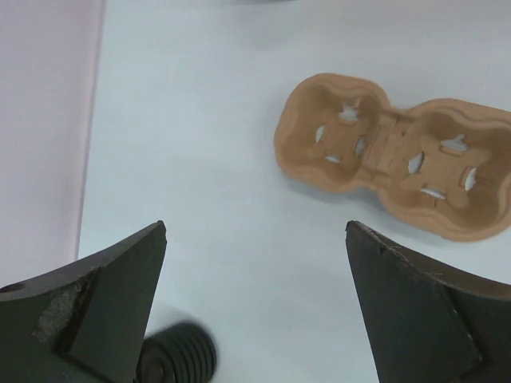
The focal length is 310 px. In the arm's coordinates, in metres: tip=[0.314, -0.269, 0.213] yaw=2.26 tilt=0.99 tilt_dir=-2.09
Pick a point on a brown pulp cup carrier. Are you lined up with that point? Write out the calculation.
Brown pulp cup carrier: at (435, 157)
Spot straight below the gripper: (347, 212)
Gap right in the image ≈ 0.081 m
Gap up in the image ≈ 0.053 m
Image right, in the arm's axes = (cos(yaw), sin(yaw)) = (cos(2.26), sin(2.26)) = (-0.636, 0.772)
Image up, in the arm's axes = (-sin(yaw), cos(yaw)) = (-0.772, -0.636)
Move = gap right · image right + gap up · image up = 0.081 · (-0.636, 0.772) + 0.053 · (-0.772, -0.636) = (-0.092, 0.029) m
Target = tip + move = (0.314, -0.269) + (-0.092, 0.029) = (0.222, -0.240) m
Length of the move = √((-0.092)² + 0.029²) = 0.096 m
Lined up (within 0.02 m)? 0.096 ≥ 0.02, so no
